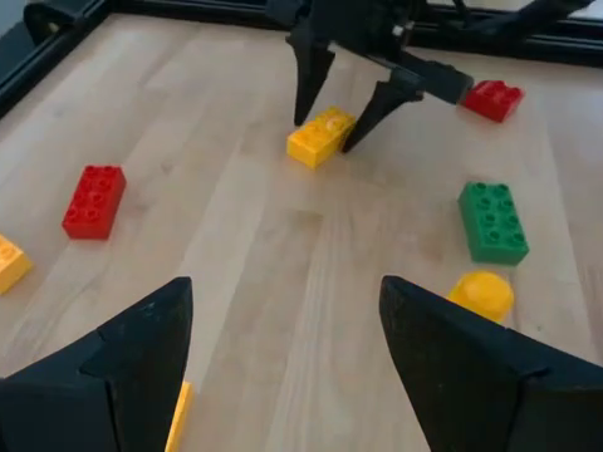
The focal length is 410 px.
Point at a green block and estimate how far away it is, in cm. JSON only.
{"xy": [494, 232], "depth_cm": 29.3}
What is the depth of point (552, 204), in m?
0.33
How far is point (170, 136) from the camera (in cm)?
40.2
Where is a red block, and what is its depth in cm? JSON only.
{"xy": [89, 215], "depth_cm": 31.9}
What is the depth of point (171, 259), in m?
0.31
